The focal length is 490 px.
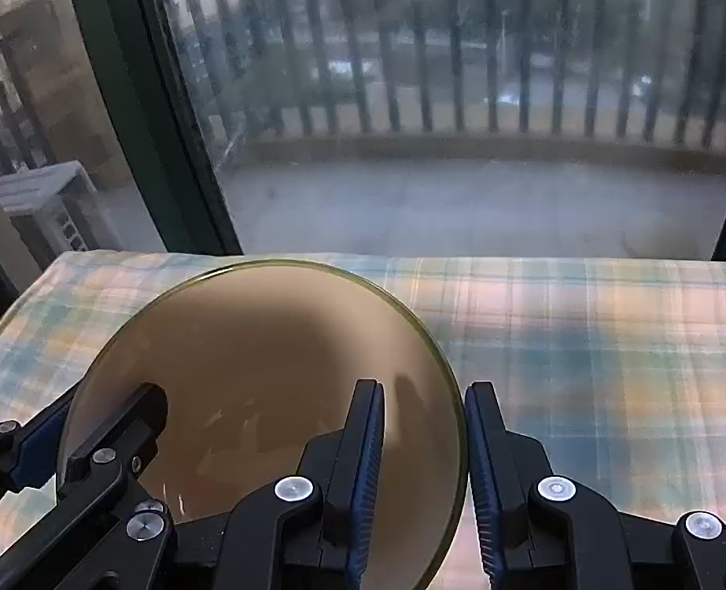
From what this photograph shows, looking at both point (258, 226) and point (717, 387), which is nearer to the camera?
point (717, 387)

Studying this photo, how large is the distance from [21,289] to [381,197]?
1.104 meters

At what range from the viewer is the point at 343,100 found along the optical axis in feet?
1.691

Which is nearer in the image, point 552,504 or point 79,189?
point 552,504

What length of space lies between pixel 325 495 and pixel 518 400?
252 mm

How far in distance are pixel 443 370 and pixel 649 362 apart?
0.843 ft

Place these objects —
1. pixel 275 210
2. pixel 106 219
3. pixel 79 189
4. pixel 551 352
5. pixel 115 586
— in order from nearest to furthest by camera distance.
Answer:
pixel 115 586, pixel 551 352, pixel 275 210, pixel 79 189, pixel 106 219

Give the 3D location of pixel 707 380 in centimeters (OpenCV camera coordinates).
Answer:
(24.3, 6.5, 27.9)

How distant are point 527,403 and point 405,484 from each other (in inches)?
8.01

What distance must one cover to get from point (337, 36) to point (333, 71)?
0.043 m

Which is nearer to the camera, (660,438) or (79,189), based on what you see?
(660,438)

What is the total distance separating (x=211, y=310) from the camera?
0.157 meters

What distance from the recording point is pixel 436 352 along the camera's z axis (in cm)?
12.7

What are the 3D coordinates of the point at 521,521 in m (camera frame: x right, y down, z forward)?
(0.026, 0.038, 0.072)

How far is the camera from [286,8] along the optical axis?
17.58 inches

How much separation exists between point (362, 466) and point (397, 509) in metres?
0.041

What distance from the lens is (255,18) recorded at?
0.461 meters

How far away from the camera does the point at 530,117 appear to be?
47.1cm

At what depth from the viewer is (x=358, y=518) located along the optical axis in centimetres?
7.7

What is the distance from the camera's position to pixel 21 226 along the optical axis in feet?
4.035

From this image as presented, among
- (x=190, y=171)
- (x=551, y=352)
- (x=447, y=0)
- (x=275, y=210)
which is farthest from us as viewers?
(x=275, y=210)

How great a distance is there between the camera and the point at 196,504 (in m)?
0.148

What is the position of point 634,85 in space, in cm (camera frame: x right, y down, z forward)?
(27.3, -21.5, 40.6)
